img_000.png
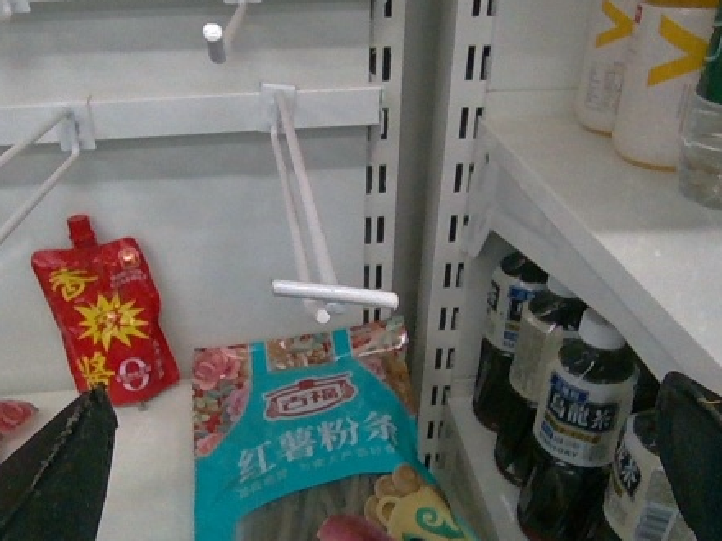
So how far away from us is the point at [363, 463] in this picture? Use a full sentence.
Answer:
Measured from the camera, the point at [363, 463] is 46.9 cm away.
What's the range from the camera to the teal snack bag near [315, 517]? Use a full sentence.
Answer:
The depth of the teal snack bag near [315, 517] is 43.8 cm.
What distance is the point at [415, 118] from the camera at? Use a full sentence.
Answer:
From the look of it, the point at [415, 118] is 57.4 cm from the camera.
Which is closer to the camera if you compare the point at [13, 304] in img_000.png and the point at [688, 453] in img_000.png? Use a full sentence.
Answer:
Measured from the camera, the closer of the point at [13, 304] in img_000.png and the point at [688, 453] in img_000.png is the point at [688, 453] in img_000.png.
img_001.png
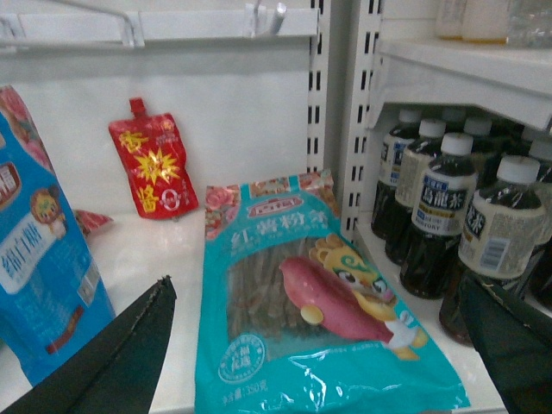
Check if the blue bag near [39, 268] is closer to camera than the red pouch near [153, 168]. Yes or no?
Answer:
yes
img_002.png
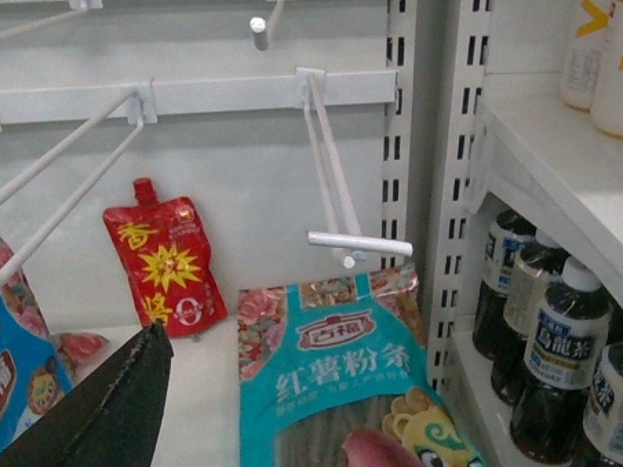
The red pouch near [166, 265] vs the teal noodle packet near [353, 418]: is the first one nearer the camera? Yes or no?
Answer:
no
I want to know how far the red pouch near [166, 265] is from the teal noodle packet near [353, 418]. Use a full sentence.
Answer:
From the red pouch near [166, 265] to the teal noodle packet near [353, 418] it is 25.6 cm.
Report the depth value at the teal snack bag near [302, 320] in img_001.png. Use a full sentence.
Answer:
The estimated depth of the teal snack bag near [302, 320] in img_001.png from the camera is 30.0 cm.
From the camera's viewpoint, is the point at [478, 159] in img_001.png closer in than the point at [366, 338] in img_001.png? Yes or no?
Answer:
no
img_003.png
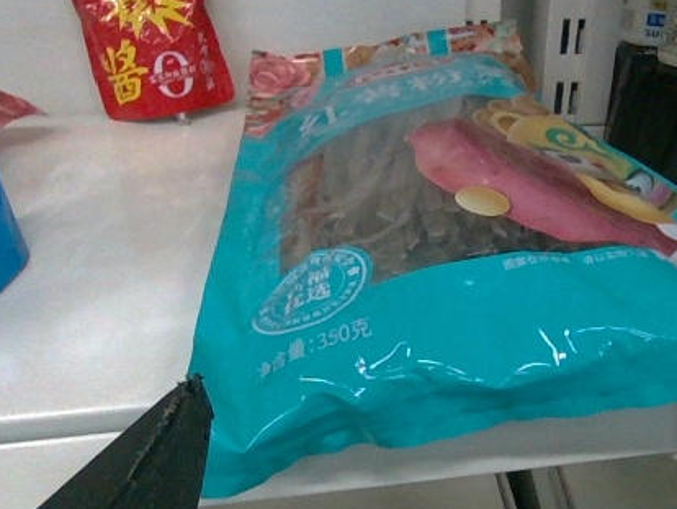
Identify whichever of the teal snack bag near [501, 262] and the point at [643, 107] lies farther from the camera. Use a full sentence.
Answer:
Measured from the camera, the farther of the teal snack bag near [501, 262] and the point at [643, 107] is the point at [643, 107].
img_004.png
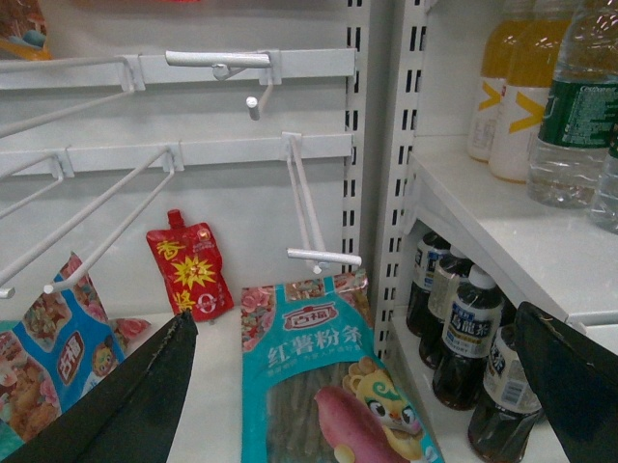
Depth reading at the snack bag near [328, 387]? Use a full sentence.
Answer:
Relative to the camera, the snack bag near [328, 387] sits at a depth of 43.1 cm.
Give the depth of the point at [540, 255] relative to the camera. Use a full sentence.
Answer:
The z-distance from the camera to the point at [540, 255] is 30.8 cm.
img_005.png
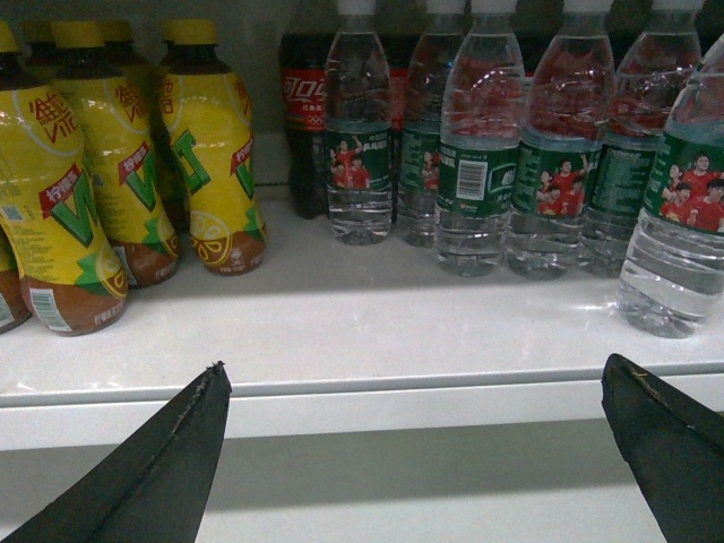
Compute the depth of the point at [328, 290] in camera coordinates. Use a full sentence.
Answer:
The camera depth at the point at [328, 290] is 39.6 cm.
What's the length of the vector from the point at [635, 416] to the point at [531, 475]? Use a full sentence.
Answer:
The segment joining the point at [635, 416] and the point at [531, 475] has a length of 48.4 cm.
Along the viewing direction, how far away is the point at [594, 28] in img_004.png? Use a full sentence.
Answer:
Relative to the camera, the point at [594, 28] in img_004.png sits at a depth of 31.3 cm.
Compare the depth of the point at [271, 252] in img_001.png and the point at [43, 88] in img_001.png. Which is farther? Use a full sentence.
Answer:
From the camera's viewpoint, the farther of the point at [271, 252] in img_001.png and the point at [43, 88] in img_001.png is the point at [43, 88] in img_001.png.
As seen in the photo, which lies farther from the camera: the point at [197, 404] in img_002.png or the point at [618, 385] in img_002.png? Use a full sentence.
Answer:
Of the point at [197, 404] in img_002.png and the point at [618, 385] in img_002.png, the more distant from the viewpoint is the point at [197, 404] in img_002.png.
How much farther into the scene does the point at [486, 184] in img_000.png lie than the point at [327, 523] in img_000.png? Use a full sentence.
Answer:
The depth of the point at [486, 184] in img_000.png minus the depth of the point at [327, 523] in img_000.png comes out to 11.4 cm.
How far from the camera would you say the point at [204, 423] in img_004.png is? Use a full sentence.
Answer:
Seen from the camera, the point at [204, 423] in img_004.png lies at a depth of 44.7 cm.
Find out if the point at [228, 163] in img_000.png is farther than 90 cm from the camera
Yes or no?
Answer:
no
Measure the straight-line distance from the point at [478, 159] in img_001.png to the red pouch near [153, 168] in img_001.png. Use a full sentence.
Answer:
The estimated distance from the red pouch near [153, 168] in img_001.png to the point at [478, 159] in img_001.png is 42.0 cm.
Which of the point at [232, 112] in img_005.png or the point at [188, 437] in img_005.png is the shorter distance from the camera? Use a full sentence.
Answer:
Of the point at [232, 112] in img_005.png and the point at [188, 437] in img_005.png, the shallower in depth is the point at [188, 437] in img_005.png.
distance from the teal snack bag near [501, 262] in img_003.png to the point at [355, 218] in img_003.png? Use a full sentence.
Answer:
The teal snack bag near [501, 262] in img_003.png and the point at [355, 218] in img_003.png sit about 7.1 cm from each other.
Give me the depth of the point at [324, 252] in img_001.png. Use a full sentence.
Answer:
Looking through the camera, the point at [324, 252] in img_001.png is about 37.6 cm away.
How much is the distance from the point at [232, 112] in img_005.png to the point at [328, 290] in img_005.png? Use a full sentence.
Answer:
Between the point at [232, 112] in img_005.png and the point at [328, 290] in img_005.png, the distance is 16.2 cm.
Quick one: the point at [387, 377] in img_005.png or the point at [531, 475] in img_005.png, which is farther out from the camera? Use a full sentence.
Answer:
Of the point at [531, 475] in img_005.png and the point at [387, 377] in img_005.png, the more remote from the camera is the point at [531, 475] in img_005.png.
